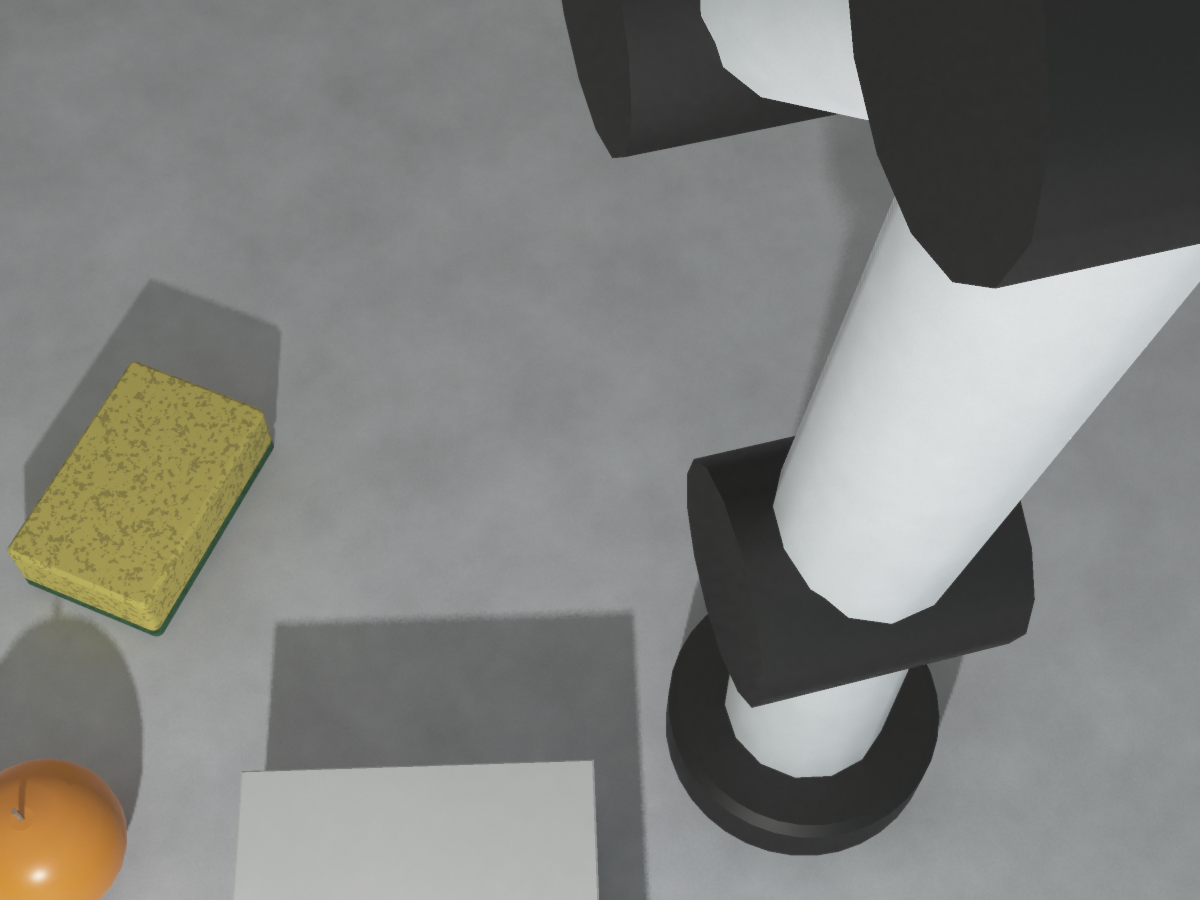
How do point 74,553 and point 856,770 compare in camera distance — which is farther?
point 74,553

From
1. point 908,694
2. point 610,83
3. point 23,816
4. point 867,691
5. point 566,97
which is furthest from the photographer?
point 566,97

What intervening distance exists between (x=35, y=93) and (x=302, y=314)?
0.22 meters

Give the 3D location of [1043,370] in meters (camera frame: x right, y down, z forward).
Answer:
(0.098, -0.018, 0.374)

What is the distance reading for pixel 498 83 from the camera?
37.23 inches

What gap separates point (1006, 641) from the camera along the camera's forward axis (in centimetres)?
59.7

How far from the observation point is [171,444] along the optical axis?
79.1cm

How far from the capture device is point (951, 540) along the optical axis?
1.586ft

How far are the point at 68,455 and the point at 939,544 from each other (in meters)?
0.49

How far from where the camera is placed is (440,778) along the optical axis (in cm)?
69.3

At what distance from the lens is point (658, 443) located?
2.734ft

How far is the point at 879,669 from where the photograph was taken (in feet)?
1.91

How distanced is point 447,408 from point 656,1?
43.7 centimetres

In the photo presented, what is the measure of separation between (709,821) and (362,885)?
15.8cm

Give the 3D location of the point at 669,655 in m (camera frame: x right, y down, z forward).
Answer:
(0.032, 0.094, 0.778)

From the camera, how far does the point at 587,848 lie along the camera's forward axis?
2.228ft

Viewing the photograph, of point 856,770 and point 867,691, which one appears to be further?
point 856,770

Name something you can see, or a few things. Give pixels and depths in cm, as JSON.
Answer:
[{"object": "sponge", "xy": [143, 498], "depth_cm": 77.7}]
